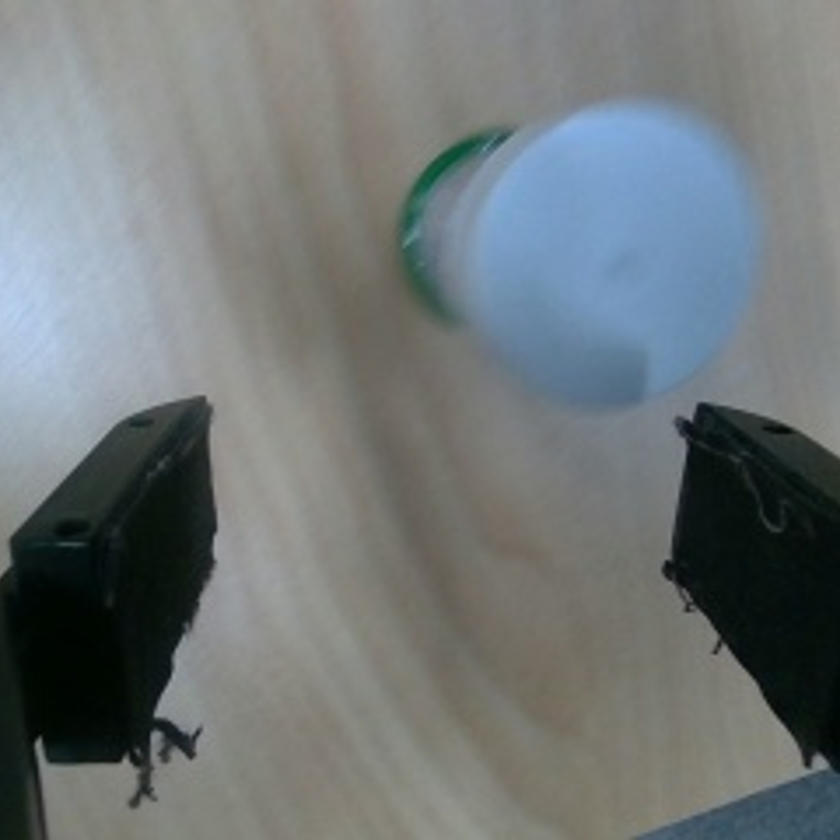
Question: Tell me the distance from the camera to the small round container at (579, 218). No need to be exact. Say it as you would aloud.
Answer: Ten centimetres

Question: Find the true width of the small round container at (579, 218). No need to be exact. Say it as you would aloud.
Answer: Four centimetres

